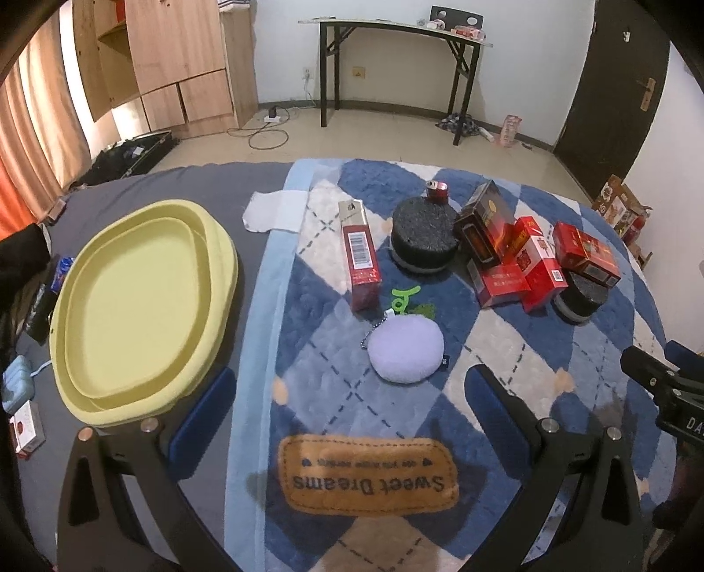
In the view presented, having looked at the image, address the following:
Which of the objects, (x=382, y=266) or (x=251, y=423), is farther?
(x=382, y=266)

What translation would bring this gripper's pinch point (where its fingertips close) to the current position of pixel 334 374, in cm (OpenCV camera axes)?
(-1.3, 3.3, 8.4)

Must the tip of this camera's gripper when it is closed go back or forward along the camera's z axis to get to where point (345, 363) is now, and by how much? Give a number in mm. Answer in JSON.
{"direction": "forward", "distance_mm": 89}

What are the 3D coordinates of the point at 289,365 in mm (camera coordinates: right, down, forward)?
(-50, 61, 215)

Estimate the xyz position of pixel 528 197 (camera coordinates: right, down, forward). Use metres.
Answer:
(0.277, -0.147, 0.336)

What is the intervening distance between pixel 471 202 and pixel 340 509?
0.282 meters

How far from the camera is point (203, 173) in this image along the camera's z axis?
358mm

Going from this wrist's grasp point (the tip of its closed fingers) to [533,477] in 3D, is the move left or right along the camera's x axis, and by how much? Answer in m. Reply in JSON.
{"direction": "right", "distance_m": 0.047}

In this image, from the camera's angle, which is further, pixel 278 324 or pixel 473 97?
pixel 473 97

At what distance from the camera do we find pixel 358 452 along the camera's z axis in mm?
184

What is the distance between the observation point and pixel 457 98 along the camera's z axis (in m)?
1.449

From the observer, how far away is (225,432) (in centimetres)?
18.2

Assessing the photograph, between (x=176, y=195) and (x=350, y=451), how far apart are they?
40.0 cm

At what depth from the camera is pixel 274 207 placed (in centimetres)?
30.5

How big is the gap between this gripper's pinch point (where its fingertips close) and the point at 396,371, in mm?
79

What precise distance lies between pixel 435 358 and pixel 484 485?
0.410 feet

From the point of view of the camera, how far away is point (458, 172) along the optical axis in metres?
0.353

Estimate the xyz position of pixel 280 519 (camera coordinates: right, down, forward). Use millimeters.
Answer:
(-53, 175, 148)

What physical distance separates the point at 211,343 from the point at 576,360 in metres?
0.362

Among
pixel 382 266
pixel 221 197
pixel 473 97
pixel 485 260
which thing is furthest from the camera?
pixel 473 97

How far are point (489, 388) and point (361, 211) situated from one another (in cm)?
18.2

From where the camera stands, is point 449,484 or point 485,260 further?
point 485,260

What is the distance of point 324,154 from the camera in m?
1.223

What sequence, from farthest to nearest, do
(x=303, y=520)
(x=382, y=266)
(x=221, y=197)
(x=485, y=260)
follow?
(x=221, y=197) → (x=382, y=266) → (x=485, y=260) → (x=303, y=520)

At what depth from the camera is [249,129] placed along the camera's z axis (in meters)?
1.414

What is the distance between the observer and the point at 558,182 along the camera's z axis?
1320 mm

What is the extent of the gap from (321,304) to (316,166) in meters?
0.211
